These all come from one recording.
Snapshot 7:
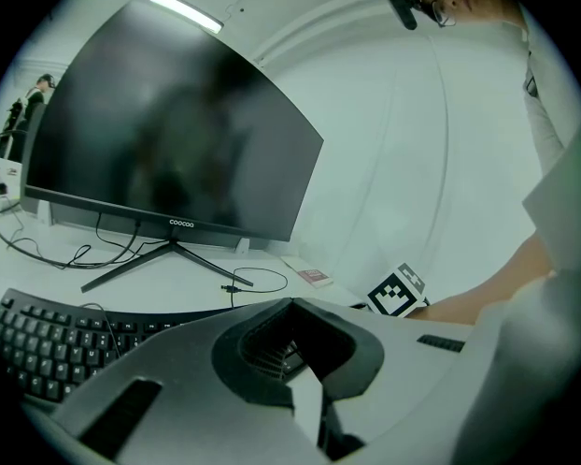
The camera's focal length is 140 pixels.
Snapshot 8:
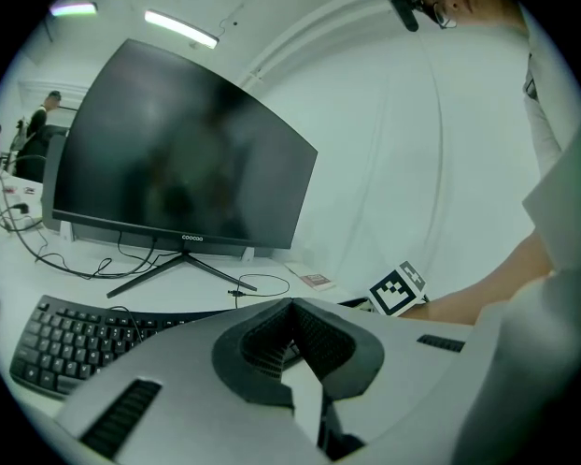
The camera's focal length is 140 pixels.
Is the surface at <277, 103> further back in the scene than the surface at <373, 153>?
yes

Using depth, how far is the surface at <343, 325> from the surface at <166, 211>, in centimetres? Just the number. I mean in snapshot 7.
28.0

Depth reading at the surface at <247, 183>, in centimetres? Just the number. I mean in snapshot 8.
31.5

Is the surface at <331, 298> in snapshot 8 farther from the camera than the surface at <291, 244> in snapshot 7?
no

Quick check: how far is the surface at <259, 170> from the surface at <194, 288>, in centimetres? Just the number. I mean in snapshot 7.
27.4

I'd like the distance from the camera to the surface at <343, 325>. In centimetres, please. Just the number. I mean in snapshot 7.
6.6

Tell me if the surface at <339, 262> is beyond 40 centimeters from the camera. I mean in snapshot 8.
yes

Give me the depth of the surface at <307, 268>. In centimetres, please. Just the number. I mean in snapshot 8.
64.6

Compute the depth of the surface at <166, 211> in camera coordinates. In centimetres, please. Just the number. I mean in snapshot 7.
19.0

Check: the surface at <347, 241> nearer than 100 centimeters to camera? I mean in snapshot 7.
yes

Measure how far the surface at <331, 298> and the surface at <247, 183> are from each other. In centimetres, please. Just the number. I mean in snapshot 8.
44.0

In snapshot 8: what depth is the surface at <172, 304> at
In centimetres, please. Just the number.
19.6

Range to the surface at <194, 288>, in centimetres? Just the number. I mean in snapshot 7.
22.2

